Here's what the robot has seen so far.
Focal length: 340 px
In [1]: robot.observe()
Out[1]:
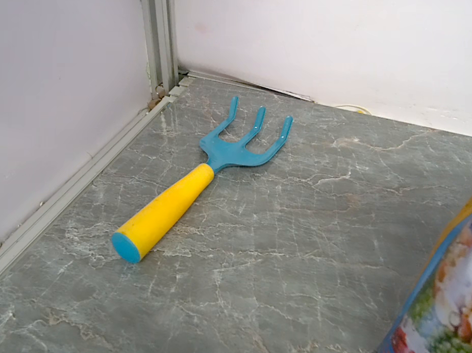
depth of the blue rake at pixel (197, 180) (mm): 288
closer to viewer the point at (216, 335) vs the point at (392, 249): point at (216, 335)
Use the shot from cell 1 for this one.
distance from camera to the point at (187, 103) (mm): 417
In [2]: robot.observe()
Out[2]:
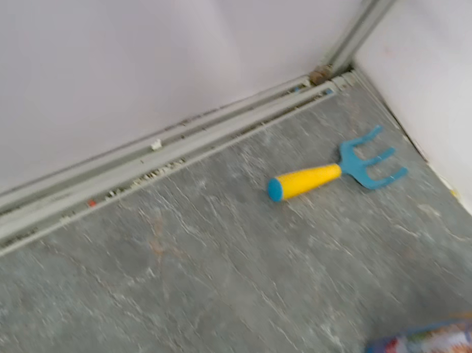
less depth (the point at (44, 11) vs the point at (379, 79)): point at (44, 11)
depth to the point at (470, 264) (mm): 446
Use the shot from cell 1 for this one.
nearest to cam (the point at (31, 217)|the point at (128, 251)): point at (128, 251)
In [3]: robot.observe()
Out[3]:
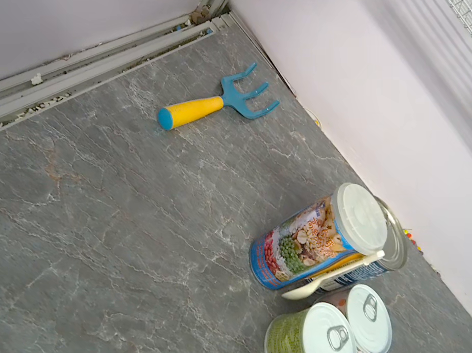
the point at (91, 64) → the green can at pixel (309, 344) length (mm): 417
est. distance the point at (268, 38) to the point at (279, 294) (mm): 427
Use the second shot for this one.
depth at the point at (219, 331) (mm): 287
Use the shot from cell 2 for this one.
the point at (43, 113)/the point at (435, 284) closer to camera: point at (43, 113)
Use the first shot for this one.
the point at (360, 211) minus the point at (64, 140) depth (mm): -71
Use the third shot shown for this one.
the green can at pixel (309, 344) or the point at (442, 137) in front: green can at pixel (309, 344)
